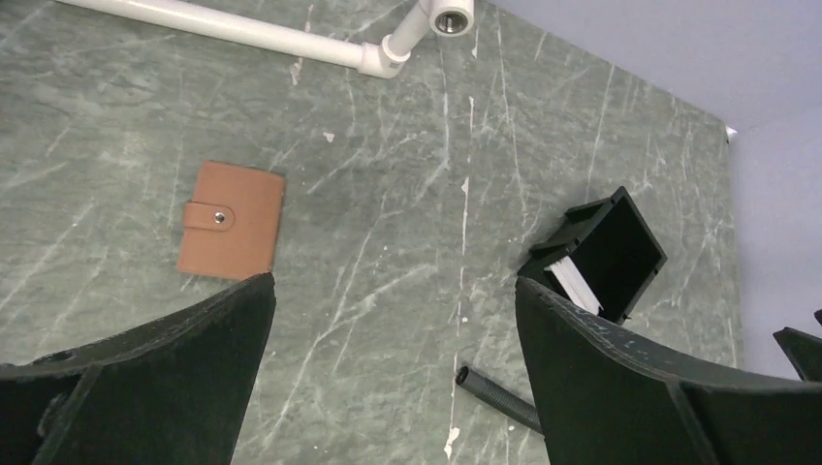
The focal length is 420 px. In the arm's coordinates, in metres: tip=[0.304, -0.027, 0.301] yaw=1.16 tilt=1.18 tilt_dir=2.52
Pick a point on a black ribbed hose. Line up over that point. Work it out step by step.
Black ribbed hose: pixel (472, 382)
Spot straight below the gripper: (268, 316)
Error right in the picture ≈ 0.222 m
Error up in the picture ≈ -0.065 m
Picture right, in the arm's axes = (cos(yaw), sin(yaw)) = (cos(1.16), sin(1.16)) = (0.399, 0.917)
Picture up, in the arm's axes = (-sin(yaw), cos(yaw)) = (-0.917, 0.399)
Move = error right × picture right + error up × picture up = 0.222 × (0.399, 0.917) + (-0.065) × (-0.917, 0.399) = (0.148, 0.178) m
Target = tip + move = (0.304, -0.027) + (0.148, 0.178) = (0.452, 0.151) m
Length of the move = √(0.148² + 0.178²) = 0.231 m
Already lined up (within 0.02 m)? 0.231 ≥ 0.02, so no
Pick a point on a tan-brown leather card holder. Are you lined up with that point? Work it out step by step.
Tan-brown leather card holder: pixel (235, 205)
Spot straight below the gripper: (268, 316)
Error right in the picture ≈ -0.042 m
Error up in the picture ≈ 0.099 m
Picture right, in the arm's axes = (cos(yaw), sin(yaw)) = (cos(1.16), sin(1.16)) = (0.399, 0.917)
Picture up, in the arm's axes = (-sin(yaw), cos(yaw)) = (-0.917, 0.399)
Move = error right × picture right + error up × picture up = -0.042 × (0.399, 0.917) + 0.099 × (-0.917, 0.399) = (-0.108, 0.001) m
Target = tip + move = (0.304, -0.027) + (-0.108, 0.001) = (0.196, -0.026) m
Length of the move = √((-0.108)² + 0.001²) = 0.108 m
Lined up (within 0.02 m)? 0.108 ≥ 0.02, so no
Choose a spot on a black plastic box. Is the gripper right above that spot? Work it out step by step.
Black plastic box: pixel (600, 222)
Spot straight below the gripper: (268, 316)
Error right in the picture ≈ 0.361 m
Error up in the picture ≈ 0.120 m
Picture right, in the arm's axes = (cos(yaw), sin(yaw)) = (cos(1.16), sin(1.16)) = (0.399, 0.917)
Picture up, in the arm's axes = (-sin(yaw), cos(yaw)) = (-0.917, 0.399)
Move = error right × picture right + error up × picture up = 0.361 × (0.399, 0.917) + 0.120 × (-0.917, 0.399) = (0.034, 0.379) m
Target = tip + move = (0.304, -0.027) + (0.034, 0.379) = (0.338, 0.352) m
Length of the move = √(0.034² + 0.379²) = 0.381 m
Lined up (within 0.02 m)? 0.381 ≥ 0.02, so no
